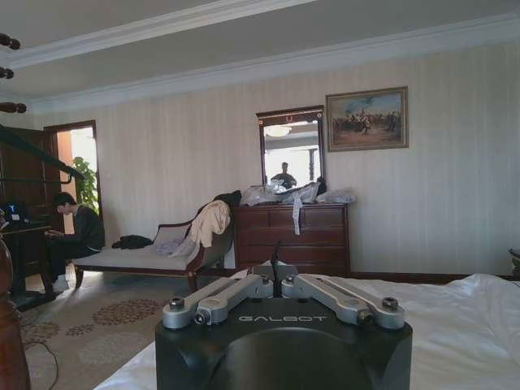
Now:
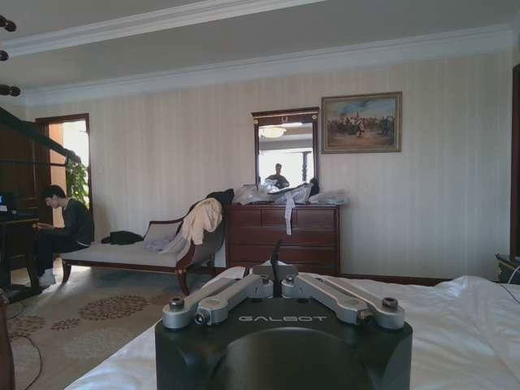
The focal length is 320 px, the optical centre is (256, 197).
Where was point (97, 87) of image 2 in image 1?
[102, 93]
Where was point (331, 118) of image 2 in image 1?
[336, 115]
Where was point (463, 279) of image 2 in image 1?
[475, 277]
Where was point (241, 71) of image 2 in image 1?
[244, 72]
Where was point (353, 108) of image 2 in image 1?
[358, 105]
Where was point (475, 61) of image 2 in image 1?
[482, 52]
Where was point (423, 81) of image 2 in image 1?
[429, 75]
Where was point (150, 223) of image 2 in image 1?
[159, 226]
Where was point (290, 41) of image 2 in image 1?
[292, 40]
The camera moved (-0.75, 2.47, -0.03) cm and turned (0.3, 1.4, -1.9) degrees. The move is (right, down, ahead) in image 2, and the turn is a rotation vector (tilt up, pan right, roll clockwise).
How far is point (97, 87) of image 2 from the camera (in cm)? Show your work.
In image 1: (102, 93)
Lens distortion: small
Corrected for the turn = (102, 93) rotated by (-0.3, -1.4, 1.9) degrees = (96, 88)
Shift in x = 96 − 97 = -1 px, too small to triangulate
Depth ≈ 432.5 cm
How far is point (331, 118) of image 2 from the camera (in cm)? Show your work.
In image 1: (336, 115)
Lens distortion: small
Corrected for the turn = (336, 115) rotated by (-0.3, -1.4, 1.9) degrees = (330, 120)
Shift in y = 120 − 118 = 2 px, too small to triangulate
Depth ≈ 344.3 cm
